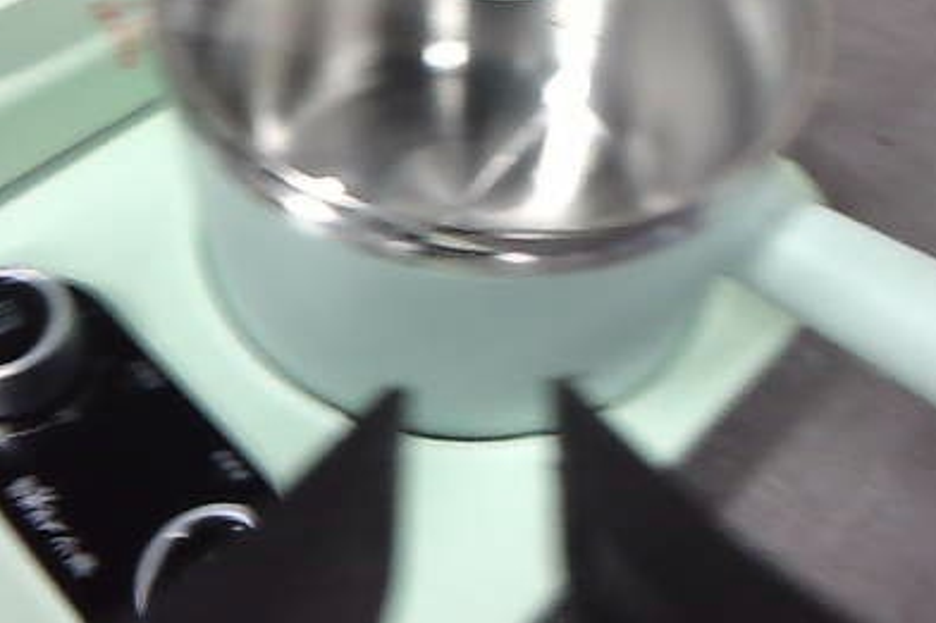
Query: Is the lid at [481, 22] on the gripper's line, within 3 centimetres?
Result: Yes
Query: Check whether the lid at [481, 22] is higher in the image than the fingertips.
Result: Yes.
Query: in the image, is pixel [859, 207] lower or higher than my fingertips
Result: Higher.
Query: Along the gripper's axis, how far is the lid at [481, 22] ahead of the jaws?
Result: Approx. 134 millimetres.
